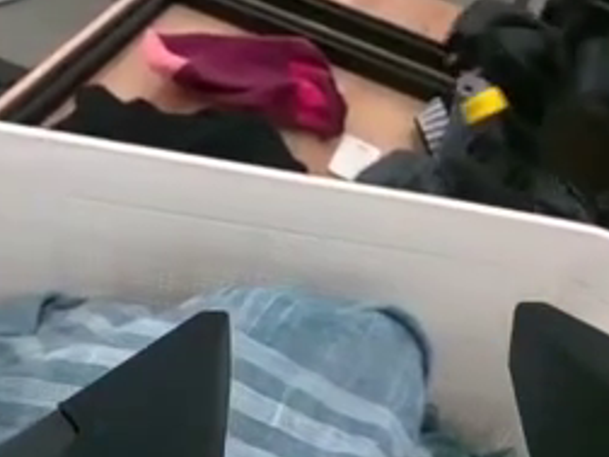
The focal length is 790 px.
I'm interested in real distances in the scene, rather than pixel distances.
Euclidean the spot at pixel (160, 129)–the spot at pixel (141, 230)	263 millimetres
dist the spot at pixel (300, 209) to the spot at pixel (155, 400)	245 millimetres
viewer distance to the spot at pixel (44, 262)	332 millimetres
